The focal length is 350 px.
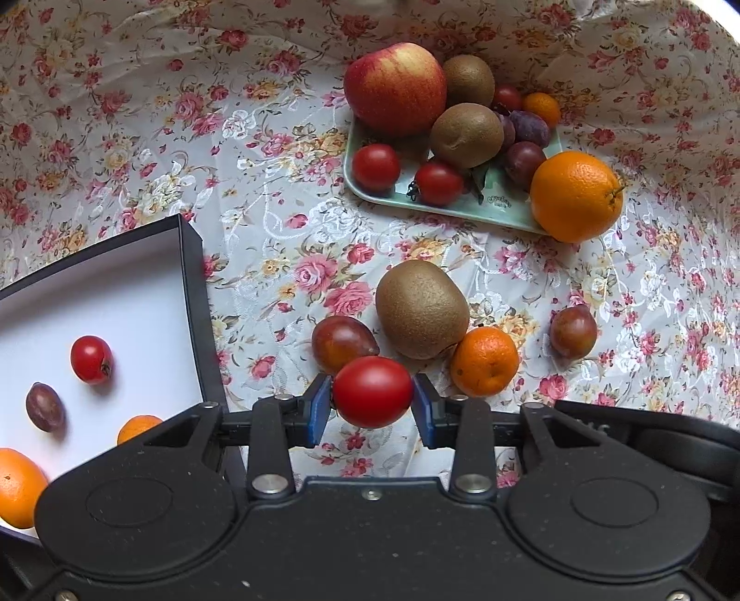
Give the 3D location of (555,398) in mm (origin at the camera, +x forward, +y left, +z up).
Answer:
(209, -126, -67)

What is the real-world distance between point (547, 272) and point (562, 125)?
0.157 m

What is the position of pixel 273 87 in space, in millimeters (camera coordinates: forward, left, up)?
(249, 87, 185)

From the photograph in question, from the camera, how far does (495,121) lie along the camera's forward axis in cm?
19.2

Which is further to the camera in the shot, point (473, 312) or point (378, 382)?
point (473, 312)

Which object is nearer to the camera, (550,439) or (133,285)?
(550,439)

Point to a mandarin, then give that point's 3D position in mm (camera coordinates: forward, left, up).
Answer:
(483, 361), at (181, -60, -33)

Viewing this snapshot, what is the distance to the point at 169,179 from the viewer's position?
229mm

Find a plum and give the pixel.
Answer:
(45, 407)

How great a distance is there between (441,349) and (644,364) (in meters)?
0.193

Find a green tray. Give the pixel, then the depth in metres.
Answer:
(462, 208), 0.237 metres

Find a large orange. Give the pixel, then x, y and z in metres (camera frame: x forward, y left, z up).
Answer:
[575,196], at (0.179, -0.124, 0.064)

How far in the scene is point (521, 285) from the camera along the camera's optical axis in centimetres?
22.8

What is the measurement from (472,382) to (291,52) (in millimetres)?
291

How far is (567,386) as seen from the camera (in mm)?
212

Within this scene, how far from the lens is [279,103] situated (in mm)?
251

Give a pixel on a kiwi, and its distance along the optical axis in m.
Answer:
[422,309], 0.177 m

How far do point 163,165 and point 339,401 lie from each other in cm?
24.2

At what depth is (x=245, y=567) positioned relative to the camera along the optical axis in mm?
38

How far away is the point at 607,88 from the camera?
0.213m

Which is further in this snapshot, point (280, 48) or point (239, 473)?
point (280, 48)

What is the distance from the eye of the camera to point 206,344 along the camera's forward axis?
0.600 feet

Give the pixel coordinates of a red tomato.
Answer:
(373,391)
